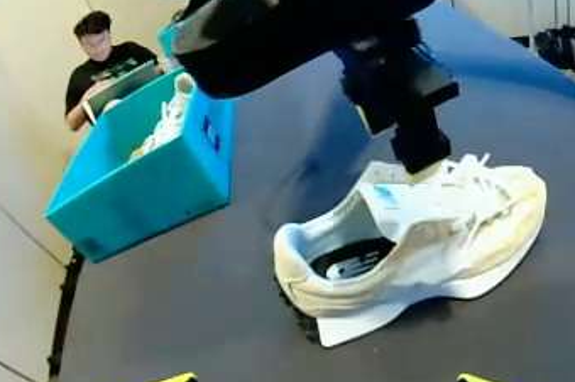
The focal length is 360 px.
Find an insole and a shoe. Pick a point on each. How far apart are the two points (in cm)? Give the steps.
Insole: at (350, 261), depth ≈ 34.5 cm
Shoe: at (403, 244), depth ≈ 27.2 cm
Difference in the image plane ≈ 4.0 cm
Depth difference = 34.5 − 27.2 = 7.3 cm
Straight-line distance = √(difference in the image plane² + depth difference²) = √(4.0² + 7.3²) = 8.3 cm
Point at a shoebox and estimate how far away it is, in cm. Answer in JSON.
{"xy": [114, 201], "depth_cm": 47.1}
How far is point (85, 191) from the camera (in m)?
0.442
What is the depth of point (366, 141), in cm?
52.6
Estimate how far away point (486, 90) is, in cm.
52.7
